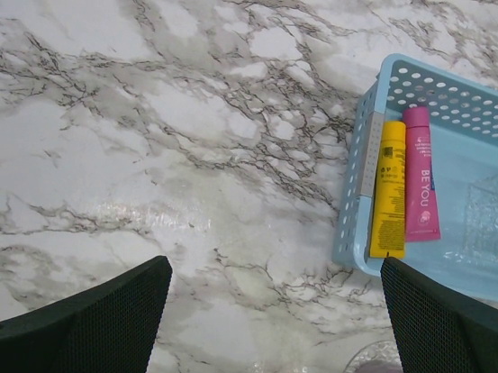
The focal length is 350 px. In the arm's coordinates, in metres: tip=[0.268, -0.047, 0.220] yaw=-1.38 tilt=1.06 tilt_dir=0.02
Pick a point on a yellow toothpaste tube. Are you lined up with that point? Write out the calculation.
Yellow toothpaste tube: at (389, 193)
Where the gripper would land, going straight down: (223, 271)
Gap right in the picture ≈ 0.171 m
Gap up in the picture ≈ 0.083 m
Picture right, in the arm's axes = (cos(yaw), sin(yaw)) = (cos(-1.38), sin(-1.38)) = (0.190, -0.982)
Picture up, in the arm's axes = (-sin(yaw), cos(yaw)) = (0.982, 0.190)
Move = gap right × picture right + gap up × picture up = 0.171 × (0.190, -0.982) + 0.083 × (0.982, 0.190) = (0.114, -0.152) m
Goal = tip + move = (0.268, -0.047) + (0.114, -0.152) = (0.382, -0.199) m
Length of the move = √(0.114² + (-0.152)²) = 0.190 m
Lined up (within 0.02 m)? 0.190 ≥ 0.02, so no
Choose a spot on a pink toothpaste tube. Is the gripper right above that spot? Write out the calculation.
Pink toothpaste tube: at (421, 176)
Where the gripper would land, going straight down: (223, 271)
Gap right in the picture ≈ 0.210 m
Gap up in the picture ≈ 0.104 m
Picture right, in the arm's axes = (cos(yaw), sin(yaw)) = (cos(-1.38), sin(-1.38)) = (0.190, -0.982)
Picture up, in the arm's axes = (-sin(yaw), cos(yaw)) = (0.982, 0.190)
Move = gap right × picture right + gap up × picture up = 0.210 × (0.190, -0.982) + 0.104 × (0.982, 0.190) = (0.142, -0.186) m
Goal = tip + move = (0.268, -0.047) + (0.142, -0.186) = (0.410, -0.233) m
Length of the move = √(0.142² + (-0.186)²) = 0.234 m
Lined up (within 0.02 m)? 0.234 ≥ 0.02, so no
